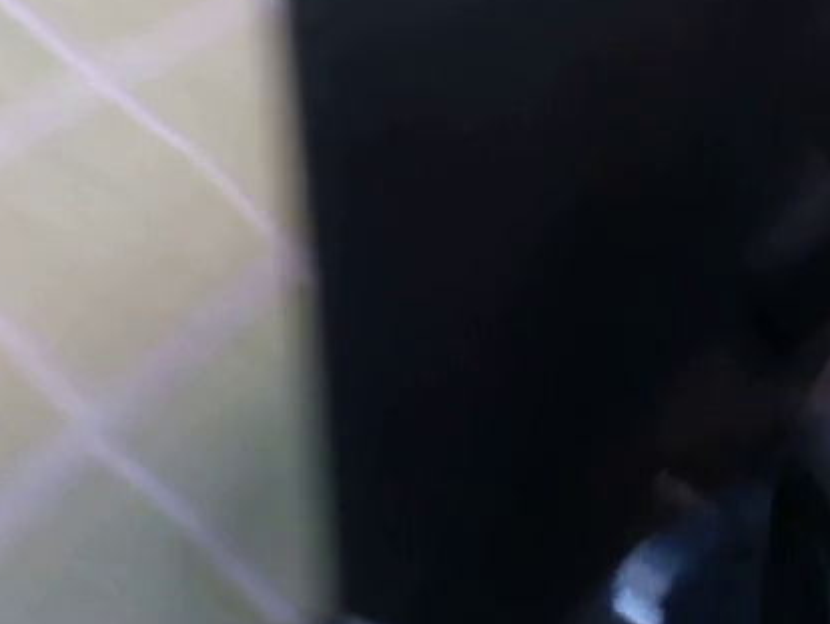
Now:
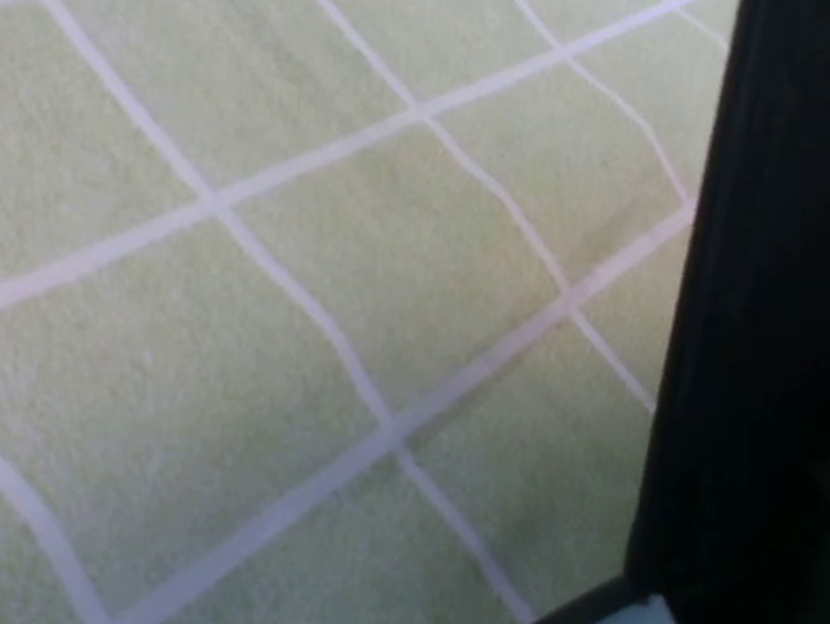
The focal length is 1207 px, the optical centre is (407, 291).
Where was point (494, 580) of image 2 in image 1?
[209, 553]
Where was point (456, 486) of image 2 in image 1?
[163, 467]
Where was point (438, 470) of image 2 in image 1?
[142, 454]
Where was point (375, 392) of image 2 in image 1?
[66, 388]
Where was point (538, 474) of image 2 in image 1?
[255, 438]
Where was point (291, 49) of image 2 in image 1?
out of view
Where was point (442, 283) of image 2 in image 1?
[137, 262]
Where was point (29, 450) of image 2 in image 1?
out of view
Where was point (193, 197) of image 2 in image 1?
out of view
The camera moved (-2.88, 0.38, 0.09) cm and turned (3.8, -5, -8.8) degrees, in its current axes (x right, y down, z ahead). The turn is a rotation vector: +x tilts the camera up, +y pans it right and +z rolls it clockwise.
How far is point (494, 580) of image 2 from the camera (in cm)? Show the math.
Same point in image 1: (209, 553)
Lens distortion: small
Corrected for the turn = (209, 553) rotated by (-3.8, 5, 8.8) degrees = (269, 609)
Shift in x = 269 - 494 = -225 px
Pixels from centre = 269 - 407 = -138 px
Depth = (focal length * move right - pixels from centre * move ahead) / shift = (1207 * (-2.88) - (-138) * 0.09) / (-225) = (-3476.16 - (-12.42)) / (-225) = -3463.74 / (-225) = 15.4 cm
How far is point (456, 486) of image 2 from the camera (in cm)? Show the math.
Same point in image 1: (163, 467)
Lens distortion: small
Corrected for the turn = (163, 467) rotated by (-3.8, 5, 8.8) degrees = (239, 515)
Shift in x = 239 - 456 = -217 px
Pixels from centre = 239 - 407 = -168 px
Depth = (focal length * move right - pixels from centre * move ahead) / shift = (1207 * (-2.88) - (-168) * 0.09) / (-217) = (-3476.16 - (-15.12)) / (-217) = -3461.04 / (-217) = 15.9 cm
